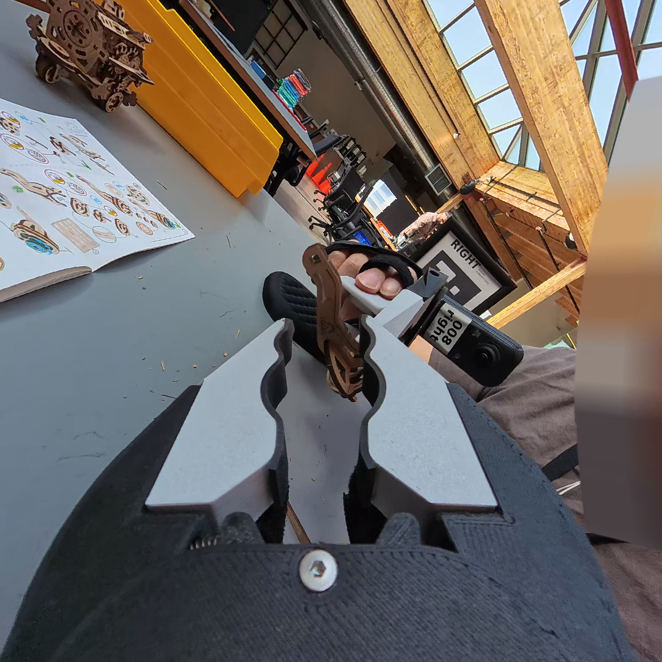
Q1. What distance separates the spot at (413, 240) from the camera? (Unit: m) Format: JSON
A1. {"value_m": 4.626}

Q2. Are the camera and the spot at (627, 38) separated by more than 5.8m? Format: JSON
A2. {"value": false}

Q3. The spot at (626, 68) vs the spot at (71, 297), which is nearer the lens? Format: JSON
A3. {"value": "spot at (71, 297)"}

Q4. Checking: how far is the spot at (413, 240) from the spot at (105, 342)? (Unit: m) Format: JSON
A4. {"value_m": 4.799}

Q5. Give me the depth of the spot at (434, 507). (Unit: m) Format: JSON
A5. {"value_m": 0.061}

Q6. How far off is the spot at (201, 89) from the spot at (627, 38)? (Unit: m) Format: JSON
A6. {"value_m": 5.133}

